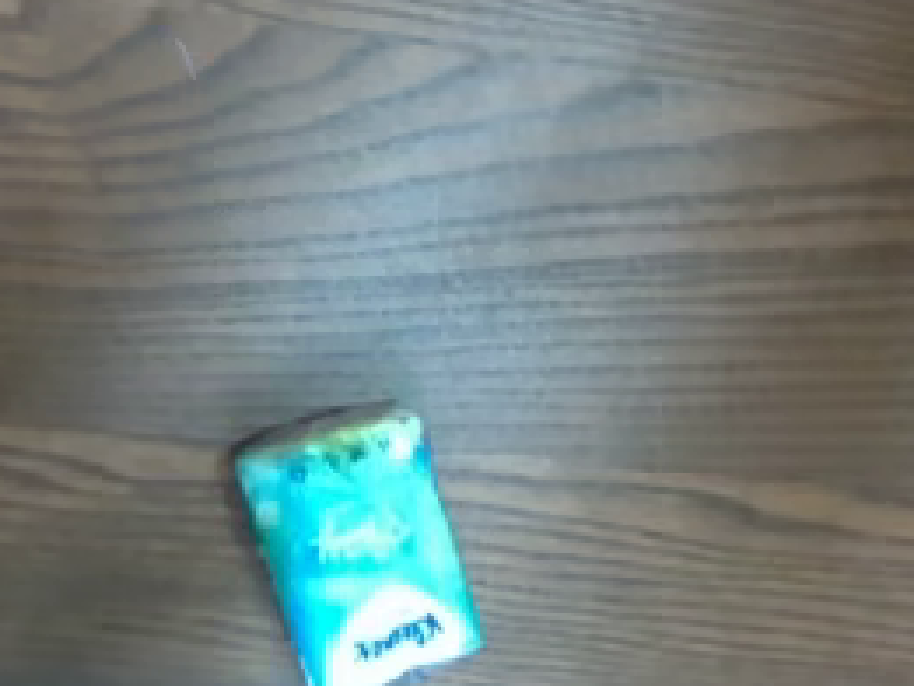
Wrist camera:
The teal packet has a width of 5 cm.
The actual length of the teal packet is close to 8 cm.
